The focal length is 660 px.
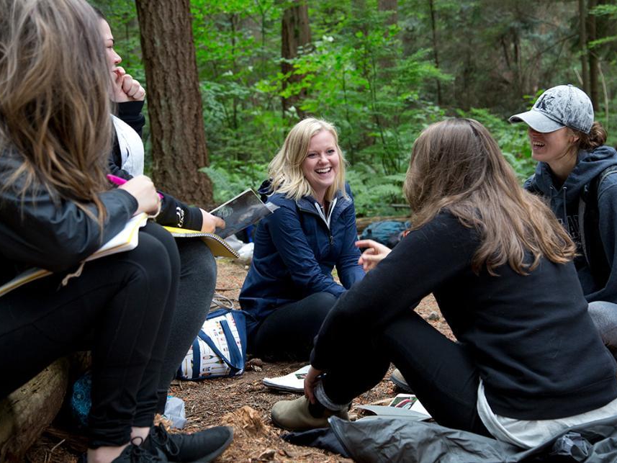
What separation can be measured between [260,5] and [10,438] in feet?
33.5

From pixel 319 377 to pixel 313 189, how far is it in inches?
63.5

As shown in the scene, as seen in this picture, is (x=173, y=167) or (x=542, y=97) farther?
(x=173, y=167)

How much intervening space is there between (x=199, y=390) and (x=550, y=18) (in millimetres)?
15902

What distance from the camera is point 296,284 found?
3864 millimetres

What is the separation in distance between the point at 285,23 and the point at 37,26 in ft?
33.2

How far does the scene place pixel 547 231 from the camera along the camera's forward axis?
2382mm

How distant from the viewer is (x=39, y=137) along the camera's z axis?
1876 mm

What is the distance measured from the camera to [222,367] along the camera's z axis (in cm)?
362

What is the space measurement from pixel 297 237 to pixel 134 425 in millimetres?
1893

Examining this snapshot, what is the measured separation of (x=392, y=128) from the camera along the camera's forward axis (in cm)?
949

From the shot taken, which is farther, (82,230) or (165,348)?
(165,348)

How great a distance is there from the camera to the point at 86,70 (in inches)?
77.6

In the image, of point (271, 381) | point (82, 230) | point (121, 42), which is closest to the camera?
point (82, 230)

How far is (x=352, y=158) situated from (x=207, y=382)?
272 inches

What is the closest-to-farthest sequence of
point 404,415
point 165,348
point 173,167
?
point 165,348
point 404,415
point 173,167

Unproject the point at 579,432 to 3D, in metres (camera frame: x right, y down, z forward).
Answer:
(0.91, 0.67, 2.19)

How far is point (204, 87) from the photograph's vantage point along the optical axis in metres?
10.3

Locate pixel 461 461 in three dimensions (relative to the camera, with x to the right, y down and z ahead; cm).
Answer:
(51, 77, 220)

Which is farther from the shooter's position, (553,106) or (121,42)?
(121,42)

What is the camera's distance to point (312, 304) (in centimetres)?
372

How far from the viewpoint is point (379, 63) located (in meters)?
10.1

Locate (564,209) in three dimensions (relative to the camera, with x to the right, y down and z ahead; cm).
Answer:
(139, -12, 355)
